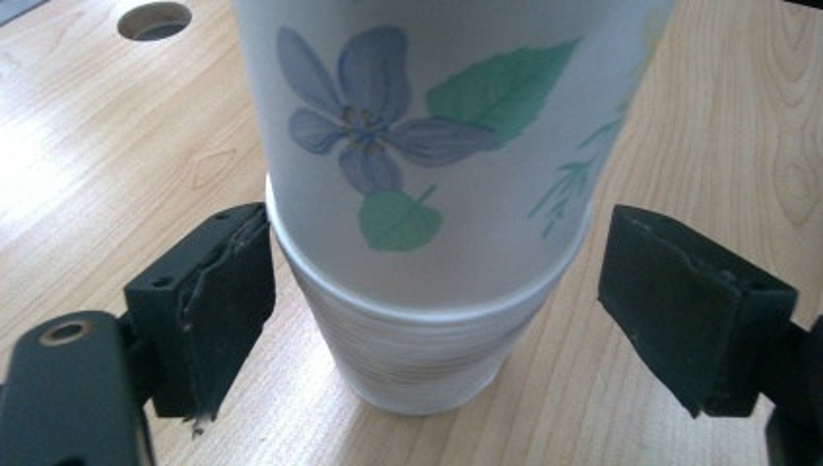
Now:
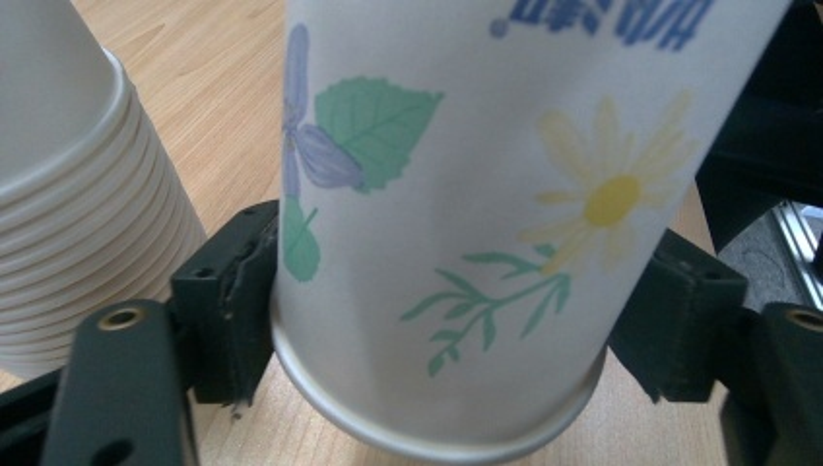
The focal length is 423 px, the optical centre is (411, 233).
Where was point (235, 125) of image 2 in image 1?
hidden
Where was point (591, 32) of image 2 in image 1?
out of view
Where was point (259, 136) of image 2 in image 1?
hidden
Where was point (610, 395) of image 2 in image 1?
out of view
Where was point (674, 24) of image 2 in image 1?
out of view
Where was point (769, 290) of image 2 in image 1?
out of view
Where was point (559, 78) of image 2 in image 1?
out of view
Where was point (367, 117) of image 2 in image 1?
moved
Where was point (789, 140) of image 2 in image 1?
out of view
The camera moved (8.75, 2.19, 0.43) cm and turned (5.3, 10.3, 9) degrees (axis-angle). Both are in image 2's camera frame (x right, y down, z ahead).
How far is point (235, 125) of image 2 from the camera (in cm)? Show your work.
In image 1: hidden, so can't triangulate
Depth by eye ≈ 24.7 cm
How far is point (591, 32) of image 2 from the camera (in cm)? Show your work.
In image 1: out of view, so can't triangulate
Depth by eye ≈ 3.7 cm
